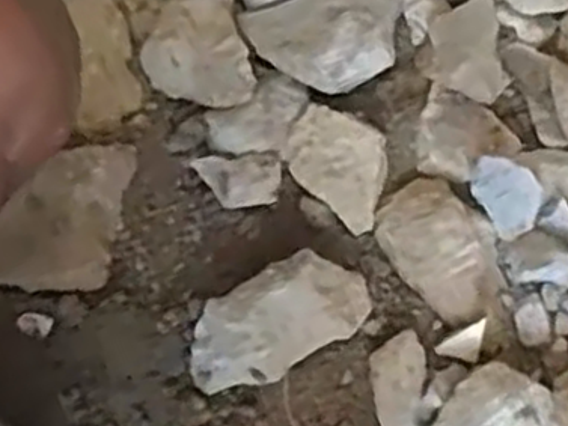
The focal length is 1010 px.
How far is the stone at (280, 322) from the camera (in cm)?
65.0
